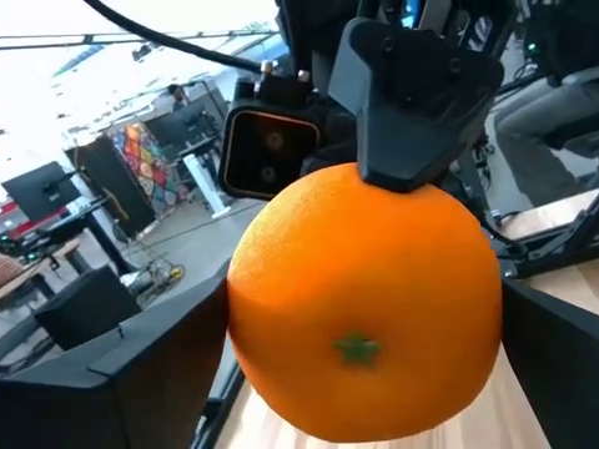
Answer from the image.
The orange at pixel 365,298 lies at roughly 0.089 m from the camera.
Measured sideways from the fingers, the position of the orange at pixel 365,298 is 0.003 m left.
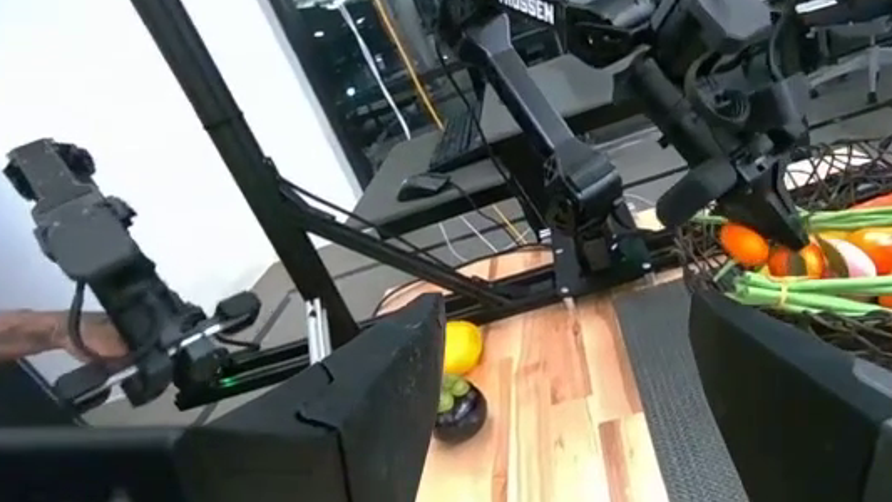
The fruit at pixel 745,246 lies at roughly 0.481 m from the camera.
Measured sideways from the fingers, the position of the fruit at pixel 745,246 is 0.186 m right.
